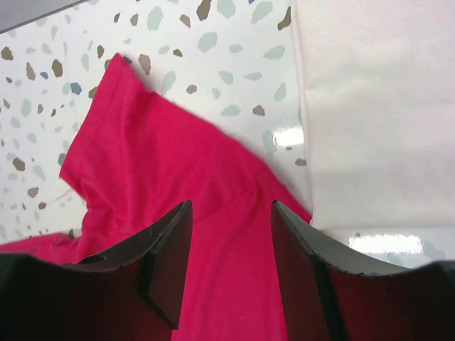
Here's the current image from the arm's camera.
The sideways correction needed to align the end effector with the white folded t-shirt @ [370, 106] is 95mm to the right.
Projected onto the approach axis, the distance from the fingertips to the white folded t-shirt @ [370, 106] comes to 76mm.
